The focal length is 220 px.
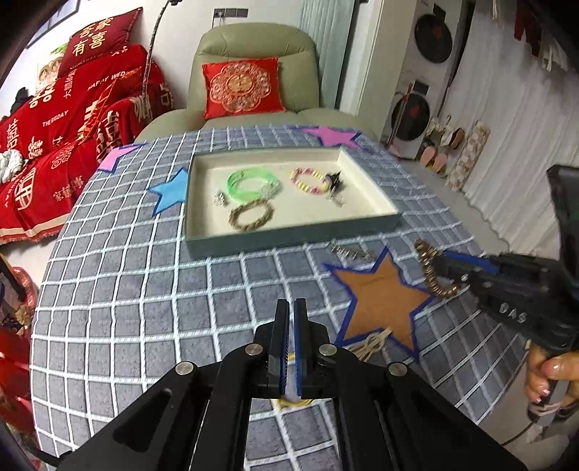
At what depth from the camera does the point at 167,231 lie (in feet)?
0.870

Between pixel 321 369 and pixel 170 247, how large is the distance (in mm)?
245

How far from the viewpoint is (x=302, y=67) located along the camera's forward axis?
1009mm

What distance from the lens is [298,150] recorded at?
398 mm

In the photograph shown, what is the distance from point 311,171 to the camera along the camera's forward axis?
381 mm

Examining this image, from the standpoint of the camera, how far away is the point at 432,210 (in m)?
0.385

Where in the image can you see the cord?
(293,400)

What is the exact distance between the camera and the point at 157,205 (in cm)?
29.5

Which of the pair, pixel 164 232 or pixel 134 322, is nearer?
pixel 134 322

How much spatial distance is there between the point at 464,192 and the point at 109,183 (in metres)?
2.586

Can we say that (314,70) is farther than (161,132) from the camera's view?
Yes

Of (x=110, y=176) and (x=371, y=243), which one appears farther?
(x=110, y=176)

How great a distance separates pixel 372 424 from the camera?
4.0 cm

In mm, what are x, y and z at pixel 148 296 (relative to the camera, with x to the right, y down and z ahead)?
(-154, 52, 200)

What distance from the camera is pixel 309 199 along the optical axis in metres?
0.335

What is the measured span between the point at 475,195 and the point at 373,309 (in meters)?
2.272

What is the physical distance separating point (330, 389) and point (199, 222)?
0.868ft

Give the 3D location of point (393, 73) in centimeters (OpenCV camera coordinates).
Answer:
(62.4, -107.3, 95.4)
